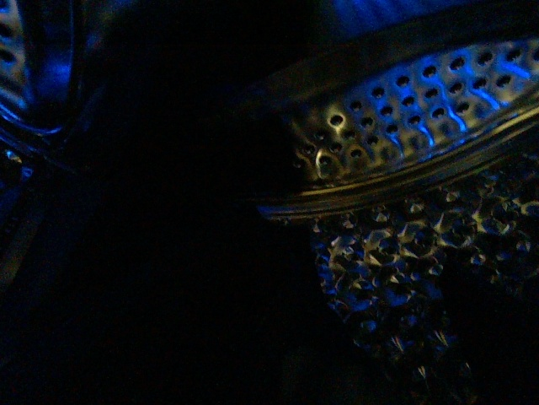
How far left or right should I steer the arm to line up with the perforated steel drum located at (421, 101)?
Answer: Right 126 mm
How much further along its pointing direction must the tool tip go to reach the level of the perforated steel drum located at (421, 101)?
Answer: 227 mm
